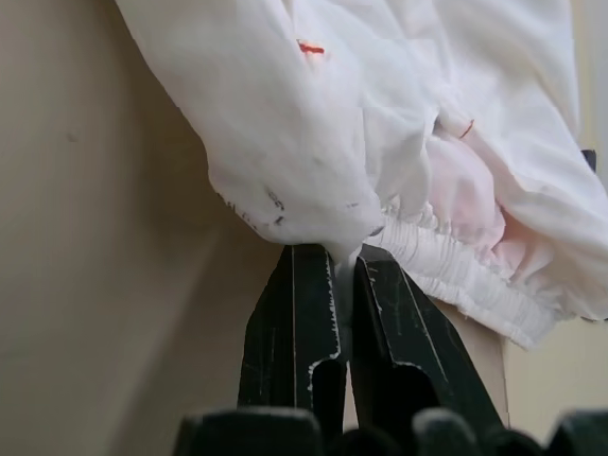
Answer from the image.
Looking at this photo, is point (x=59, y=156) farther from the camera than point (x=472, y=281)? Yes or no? no
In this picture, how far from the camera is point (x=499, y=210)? Roughly 0.149m.
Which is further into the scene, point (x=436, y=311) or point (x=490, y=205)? Probably point (x=490, y=205).
